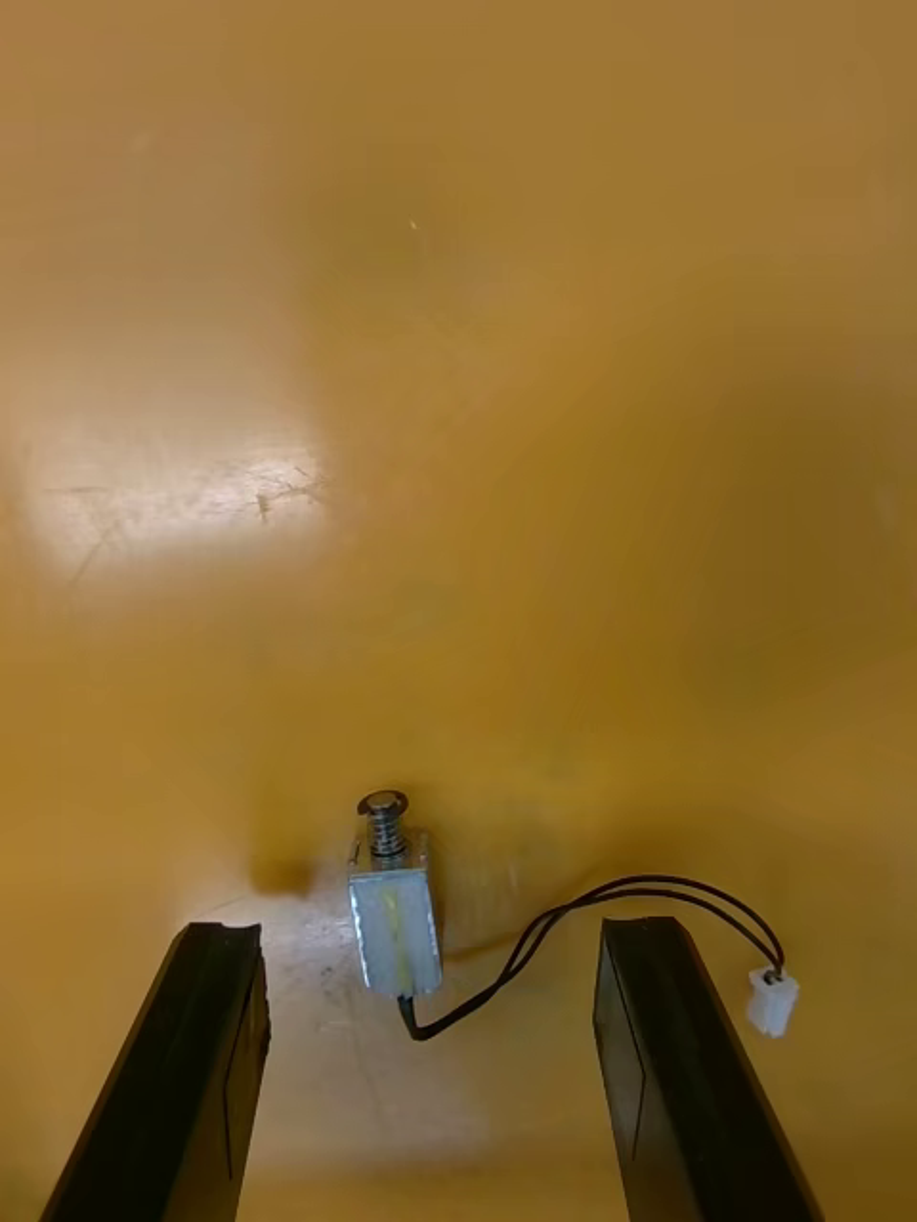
the white plug span	10 millimeters
